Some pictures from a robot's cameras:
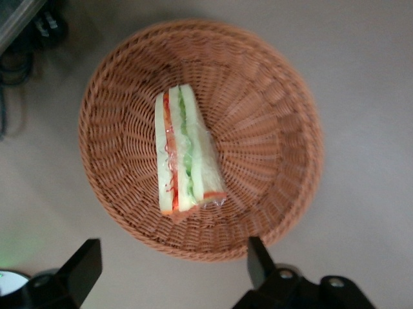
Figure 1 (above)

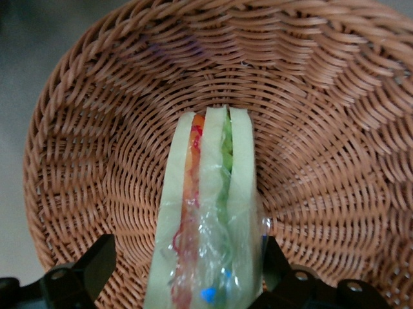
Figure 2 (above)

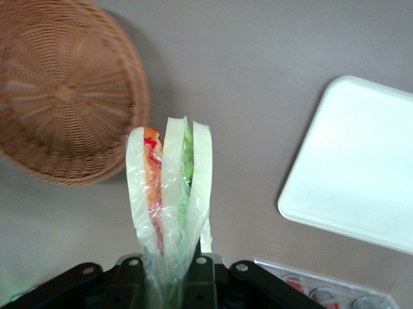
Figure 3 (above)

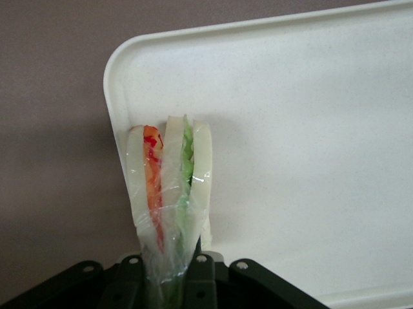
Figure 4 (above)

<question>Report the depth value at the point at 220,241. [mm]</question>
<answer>220</answer>
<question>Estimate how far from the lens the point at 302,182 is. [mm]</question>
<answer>212</answer>
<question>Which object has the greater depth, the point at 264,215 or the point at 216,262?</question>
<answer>point at 264,215</answer>
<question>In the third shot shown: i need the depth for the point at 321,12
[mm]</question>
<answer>364</answer>
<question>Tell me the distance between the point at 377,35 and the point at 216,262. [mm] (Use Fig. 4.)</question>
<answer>202</answer>
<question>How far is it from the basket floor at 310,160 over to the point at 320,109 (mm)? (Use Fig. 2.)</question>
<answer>35</answer>
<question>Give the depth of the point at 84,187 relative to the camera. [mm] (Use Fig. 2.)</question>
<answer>203</answer>
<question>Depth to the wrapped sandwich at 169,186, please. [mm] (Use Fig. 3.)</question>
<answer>127</answer>
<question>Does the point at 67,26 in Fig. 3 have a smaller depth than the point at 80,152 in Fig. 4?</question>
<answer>No</answer>
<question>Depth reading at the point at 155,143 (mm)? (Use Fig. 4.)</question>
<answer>148</answer>
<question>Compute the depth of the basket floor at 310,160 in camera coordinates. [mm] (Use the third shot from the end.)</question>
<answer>173</answer>
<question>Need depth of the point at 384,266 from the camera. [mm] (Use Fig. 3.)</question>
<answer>502</answer>
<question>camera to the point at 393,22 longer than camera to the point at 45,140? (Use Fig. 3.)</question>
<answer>No</answer>
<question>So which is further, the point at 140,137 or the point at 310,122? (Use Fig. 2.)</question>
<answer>point at 140,137</answer>
